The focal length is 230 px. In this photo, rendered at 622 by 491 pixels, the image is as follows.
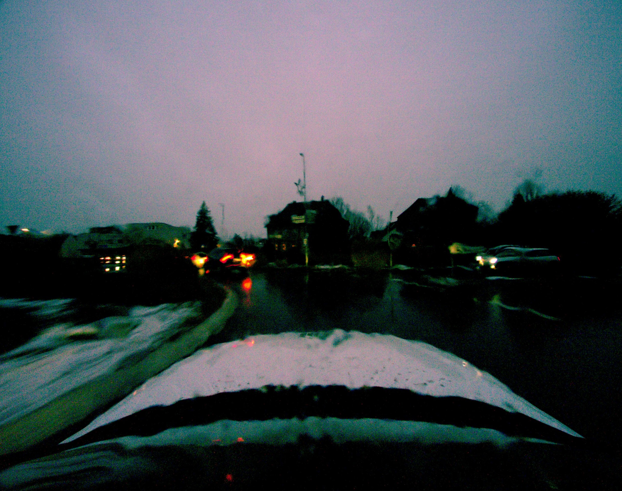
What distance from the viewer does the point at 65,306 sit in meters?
3.95

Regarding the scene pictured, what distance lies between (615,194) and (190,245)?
70.9 m

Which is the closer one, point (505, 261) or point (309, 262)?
point (505, 261)

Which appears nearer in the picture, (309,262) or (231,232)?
(309,262)

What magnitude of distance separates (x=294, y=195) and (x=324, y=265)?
5735 mm

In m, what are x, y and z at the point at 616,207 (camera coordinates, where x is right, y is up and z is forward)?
(31.46, 3.84, 24.33)

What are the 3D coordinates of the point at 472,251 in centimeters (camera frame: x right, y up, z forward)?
(671, -32, 994)

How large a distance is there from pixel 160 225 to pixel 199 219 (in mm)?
19526

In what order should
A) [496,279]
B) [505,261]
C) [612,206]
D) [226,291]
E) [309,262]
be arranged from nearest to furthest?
[226,291]
[496,279]
[505,261]
[309,262]
[612,206]

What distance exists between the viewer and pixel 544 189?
17245 mm

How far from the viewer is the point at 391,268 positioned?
49.7ft

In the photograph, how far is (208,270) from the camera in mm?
7382

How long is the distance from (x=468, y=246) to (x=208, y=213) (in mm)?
63482

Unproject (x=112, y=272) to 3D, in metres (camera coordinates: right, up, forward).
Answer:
(-7.95, -1.10, 9.15)

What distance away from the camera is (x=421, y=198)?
40.0 m

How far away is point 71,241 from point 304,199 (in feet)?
337

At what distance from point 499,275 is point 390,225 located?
6978mm

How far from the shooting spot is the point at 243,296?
7131mm

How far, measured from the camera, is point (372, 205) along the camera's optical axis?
26045 mm

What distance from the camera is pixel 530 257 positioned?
12346 mm

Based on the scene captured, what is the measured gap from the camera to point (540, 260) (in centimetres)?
1238

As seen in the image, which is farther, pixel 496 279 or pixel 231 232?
pixel 231 232

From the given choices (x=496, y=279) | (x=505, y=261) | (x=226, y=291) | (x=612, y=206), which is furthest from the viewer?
(x=612, y=206)
